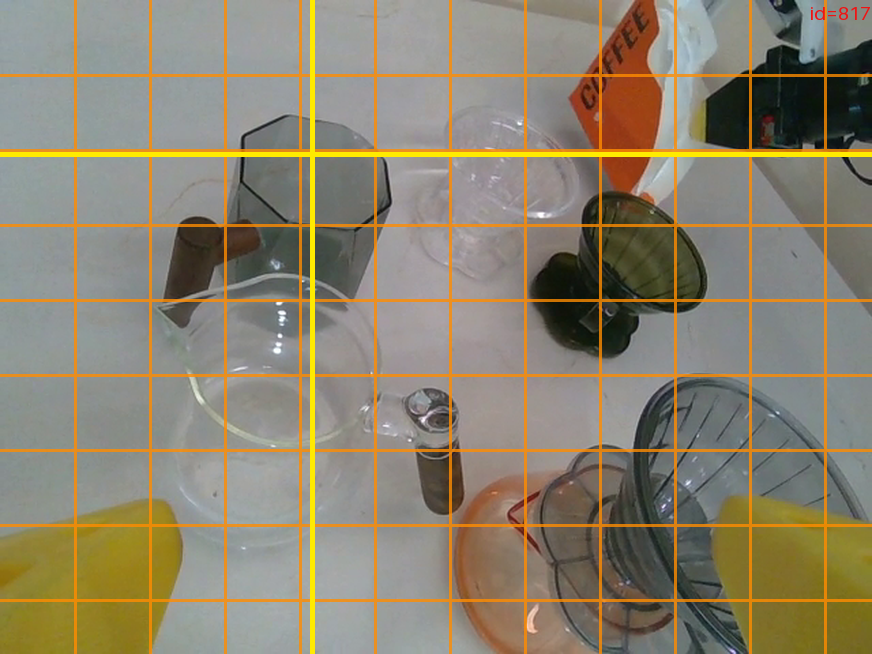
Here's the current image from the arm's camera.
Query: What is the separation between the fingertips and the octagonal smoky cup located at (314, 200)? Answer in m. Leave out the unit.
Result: 0.213
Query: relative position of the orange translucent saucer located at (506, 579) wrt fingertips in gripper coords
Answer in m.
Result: right 0.037, down 0.190, forward 0.142
